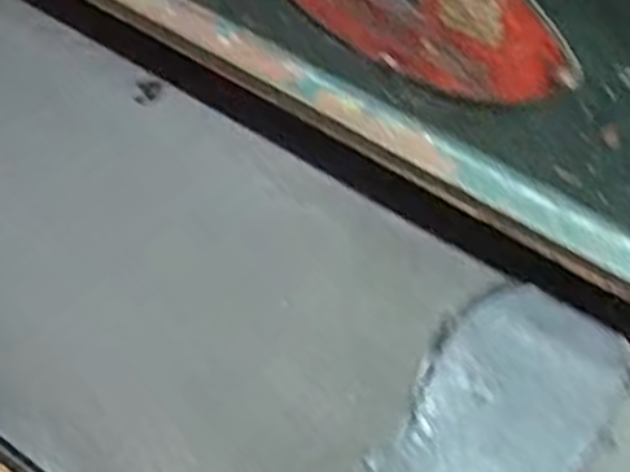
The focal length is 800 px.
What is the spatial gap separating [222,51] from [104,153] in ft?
0.517

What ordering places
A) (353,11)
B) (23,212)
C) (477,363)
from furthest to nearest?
(23,212) > (477,363) > (353,11)

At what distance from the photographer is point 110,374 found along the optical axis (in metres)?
0.626

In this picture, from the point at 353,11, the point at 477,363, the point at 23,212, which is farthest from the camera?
the point at 23,212

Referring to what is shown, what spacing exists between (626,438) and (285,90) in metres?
0.364

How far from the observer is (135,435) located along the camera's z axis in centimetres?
59.5

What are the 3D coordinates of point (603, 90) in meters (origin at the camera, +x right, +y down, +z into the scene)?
(0.166, -0.084, 0.466)

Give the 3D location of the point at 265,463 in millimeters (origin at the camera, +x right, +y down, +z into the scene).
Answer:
(-37, 166, 578)

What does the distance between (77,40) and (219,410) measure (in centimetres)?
37.0

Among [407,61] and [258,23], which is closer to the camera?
[407,61]

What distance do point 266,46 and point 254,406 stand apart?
0.906 ft

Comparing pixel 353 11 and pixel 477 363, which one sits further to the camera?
pixel 477 363

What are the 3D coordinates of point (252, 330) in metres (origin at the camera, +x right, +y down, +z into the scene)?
(-0.051, 0.075, 0.637)

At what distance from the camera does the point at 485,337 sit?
604 millimetres

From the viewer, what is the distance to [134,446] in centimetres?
59.0

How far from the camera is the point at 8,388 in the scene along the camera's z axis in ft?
1.986

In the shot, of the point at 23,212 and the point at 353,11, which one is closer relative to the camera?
the point at 353,11

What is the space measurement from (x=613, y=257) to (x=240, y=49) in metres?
0.315

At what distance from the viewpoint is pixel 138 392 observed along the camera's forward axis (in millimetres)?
617

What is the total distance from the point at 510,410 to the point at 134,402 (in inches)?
11.15

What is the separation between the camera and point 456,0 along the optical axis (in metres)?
0.474

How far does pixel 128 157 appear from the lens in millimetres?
707

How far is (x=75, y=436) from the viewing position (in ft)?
1.930
